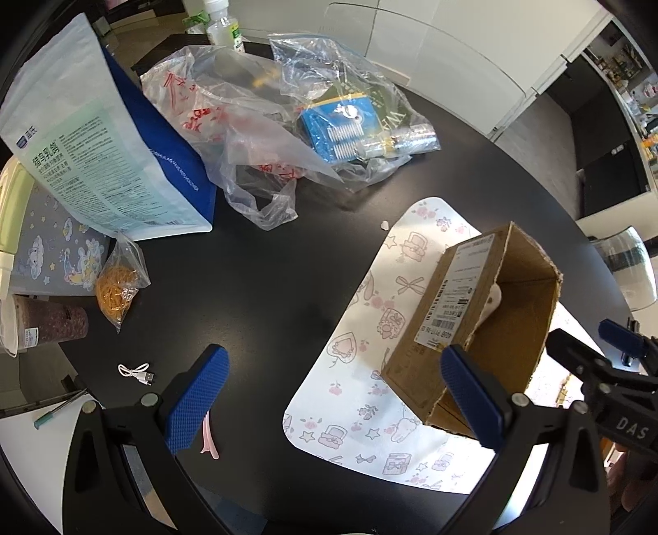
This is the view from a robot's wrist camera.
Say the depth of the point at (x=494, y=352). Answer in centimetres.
25.0
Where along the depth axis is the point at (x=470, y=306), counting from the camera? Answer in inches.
7.5
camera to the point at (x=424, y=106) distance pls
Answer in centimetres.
36.6
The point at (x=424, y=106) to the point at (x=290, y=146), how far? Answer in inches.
11.4
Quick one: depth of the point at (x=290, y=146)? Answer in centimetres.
25.0
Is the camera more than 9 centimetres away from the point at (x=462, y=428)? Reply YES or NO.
YES
